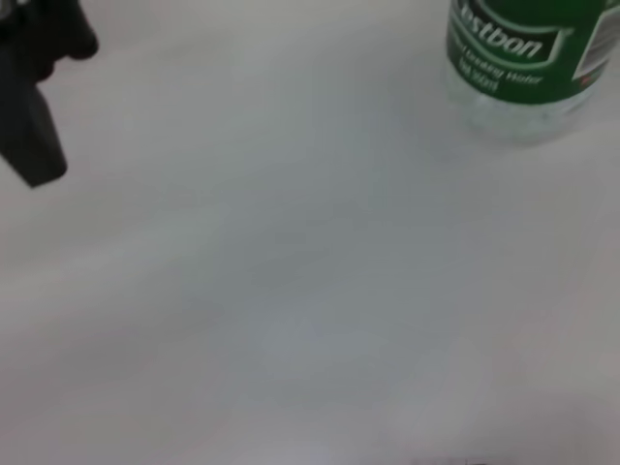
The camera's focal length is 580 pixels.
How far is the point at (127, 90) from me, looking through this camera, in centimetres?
27.2 centimetres.
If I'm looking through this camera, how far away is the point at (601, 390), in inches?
Estimated at 7.9 inches.
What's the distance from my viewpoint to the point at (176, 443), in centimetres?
It's roughly 21.0 centimetres from the lens.
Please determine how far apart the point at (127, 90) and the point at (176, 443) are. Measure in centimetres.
That's roughly 15.8 centimetres.
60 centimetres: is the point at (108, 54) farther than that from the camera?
no
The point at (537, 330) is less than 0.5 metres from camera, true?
yes
